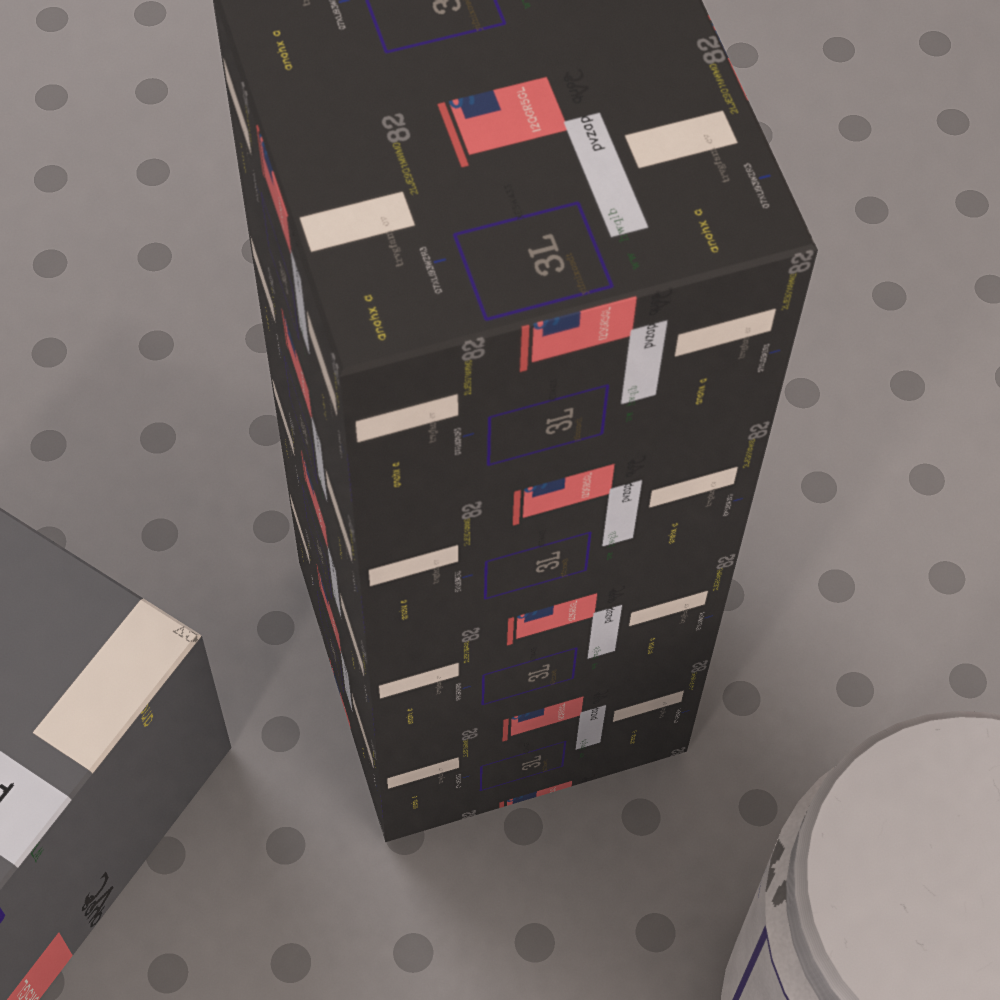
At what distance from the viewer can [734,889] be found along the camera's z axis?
485 mm

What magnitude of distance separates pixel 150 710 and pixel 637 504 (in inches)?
4.81

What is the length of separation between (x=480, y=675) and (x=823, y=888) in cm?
8.0

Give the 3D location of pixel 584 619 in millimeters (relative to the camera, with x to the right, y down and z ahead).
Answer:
(16, 23, 411)

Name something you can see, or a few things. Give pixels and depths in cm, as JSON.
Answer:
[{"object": "box", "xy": [512, 368], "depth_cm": 31.8}]

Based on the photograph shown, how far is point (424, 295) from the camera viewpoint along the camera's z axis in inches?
12.22

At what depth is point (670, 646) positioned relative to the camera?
438 mm

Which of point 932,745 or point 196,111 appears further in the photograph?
point 196,111

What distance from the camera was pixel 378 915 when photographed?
1.579 feet

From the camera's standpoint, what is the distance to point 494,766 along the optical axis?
46.7cm

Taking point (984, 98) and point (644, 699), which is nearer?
point (644, 699)

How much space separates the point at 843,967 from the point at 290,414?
0.481ft

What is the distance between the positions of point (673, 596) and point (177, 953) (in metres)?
0.147

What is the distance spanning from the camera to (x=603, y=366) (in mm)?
326

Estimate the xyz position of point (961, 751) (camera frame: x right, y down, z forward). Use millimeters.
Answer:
(84, 46, 391)

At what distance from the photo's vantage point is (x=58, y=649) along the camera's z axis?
1.438 feet

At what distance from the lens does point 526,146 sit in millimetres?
323
